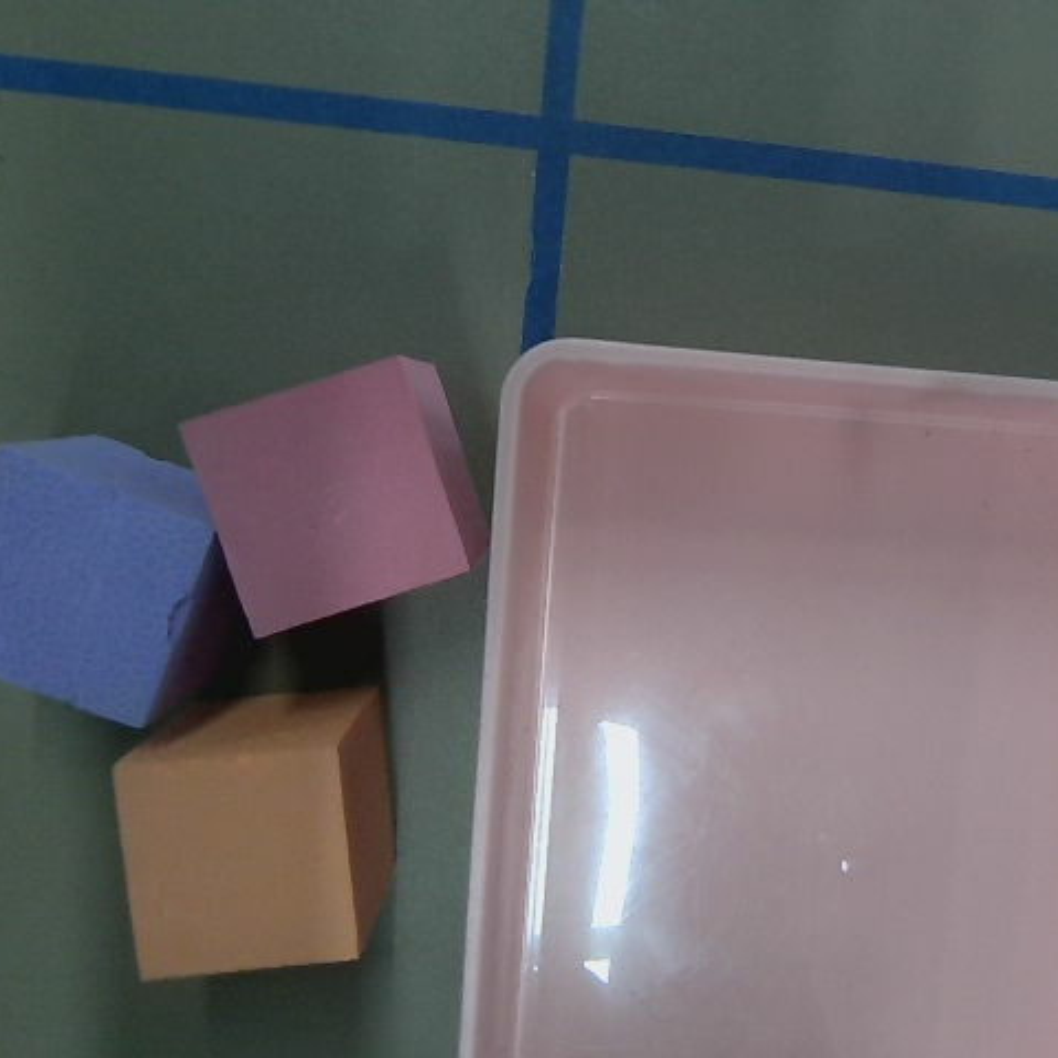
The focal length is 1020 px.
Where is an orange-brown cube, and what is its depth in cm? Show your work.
Location: (254, 832)
Edge pixels: (122, 847), (394, 818)
Apparent span = √((394 - 122)² + (847 - 818)²) = 274 px
Real span ≈ 7.9 cm
Distance from the camera = focal length × real span / apparent span = 1020 × 7.9 / 274 = 29.4 cm
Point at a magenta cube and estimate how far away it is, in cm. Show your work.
Location: (329, 499)
Edge pixels: (304, 385), (372, 602)
Apparent span = √((372 - 304)² + (602 - 385)²) = 227 px
Real span ≈ 5.8 cm
Distance from the camera = focal length × real span / apparent span = 1020 × 5.8 / 227 = 26.1 cm
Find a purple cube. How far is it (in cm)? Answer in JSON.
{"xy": [78, 578], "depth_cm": 26.3}
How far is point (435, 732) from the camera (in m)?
0.334
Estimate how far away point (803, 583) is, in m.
0.335
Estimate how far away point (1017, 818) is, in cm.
34.9
